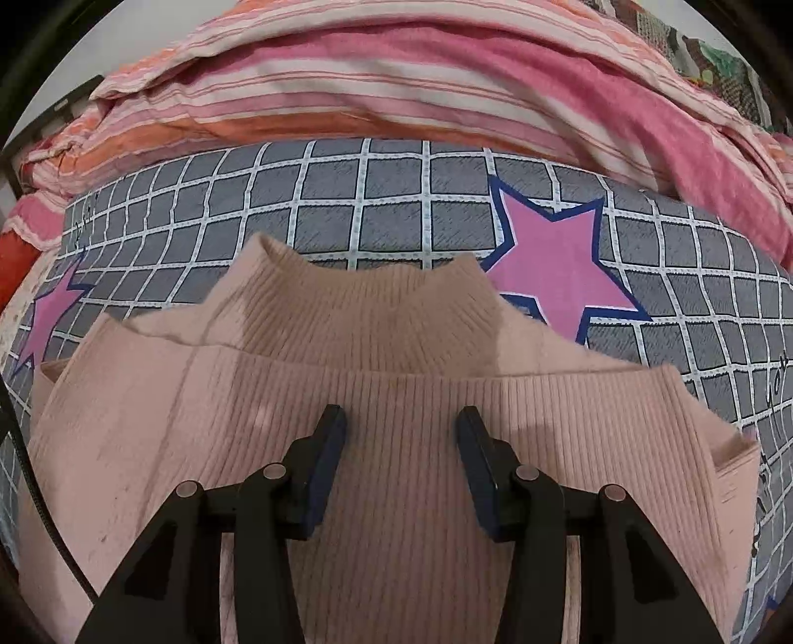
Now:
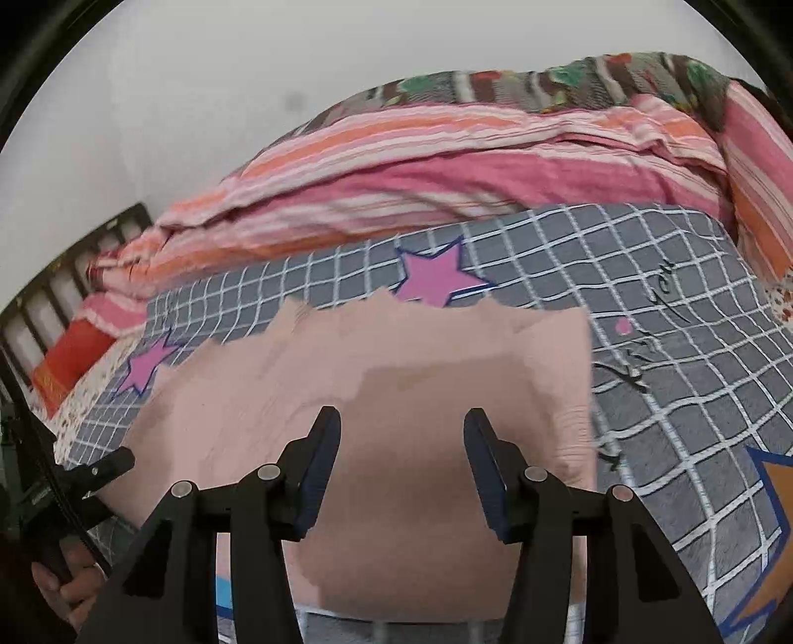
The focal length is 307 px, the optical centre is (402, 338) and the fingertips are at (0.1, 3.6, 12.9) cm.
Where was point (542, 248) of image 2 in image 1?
[695, 272]
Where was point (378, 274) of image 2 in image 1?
[450, 216]
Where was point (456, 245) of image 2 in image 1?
[592, 212]
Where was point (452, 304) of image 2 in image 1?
[591, 338]
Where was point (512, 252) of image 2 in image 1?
[663, 260]
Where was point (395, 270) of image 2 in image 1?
[485, 220]
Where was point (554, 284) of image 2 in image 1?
[711, 347]
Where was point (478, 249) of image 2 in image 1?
[621, 234]
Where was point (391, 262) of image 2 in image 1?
[476, 199]
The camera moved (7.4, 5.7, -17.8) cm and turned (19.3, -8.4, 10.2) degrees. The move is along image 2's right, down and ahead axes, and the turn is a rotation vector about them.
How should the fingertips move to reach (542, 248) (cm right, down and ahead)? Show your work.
Same point in image 1: (695, 272)
Lens distortion: too large to triangulate
Depth: about 30.3 cm
Right of the camera: about 15.5 cm
Down from the camera: about -9.9 cm
From the fingertips = (right, down, depth) - fingertips = (15.5, -9.9, 30.3) - (0.1, 3.6, 12.9) = (15.4, -13.5, 17.4) cm
Between the fingers? no
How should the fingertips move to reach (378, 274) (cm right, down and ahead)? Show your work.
Same point in image 1: (450, 216)
Lens distortion: small
Corrected for the turn = (450, 216) rotated by (-19.3, 8.4, -10.2) degrees = (479, 313)
Parallax in x = 479 - 378 = 101 px
Pixels from centre = 479 - 402 = 77 px
Depth = (focal length * move right - pixels from centre * move ahead) / parallax = (307 * 7.4 - 77 * (-17.8)) / 101 = (2271.8 - (-1370.6)) / 101 = 3642.4 / 101 = 36.1 cm
Right of the camera = (x - centre x) * depth / focal length = (378 - 402) * 36.1 / 307 = -2.8 cm
Down from the camera = (y - centre y) * depth / focal length = (274 - 338) * 36.1 / 307 = -7.5 cm
From the fingertips = (right, down, depth) - fingertips = (-2.8, -7.5, 36.1) - (0.1, 3.6, 12.9) = (-2.9, -11.1, 23.2) cm
Between the fingers? no
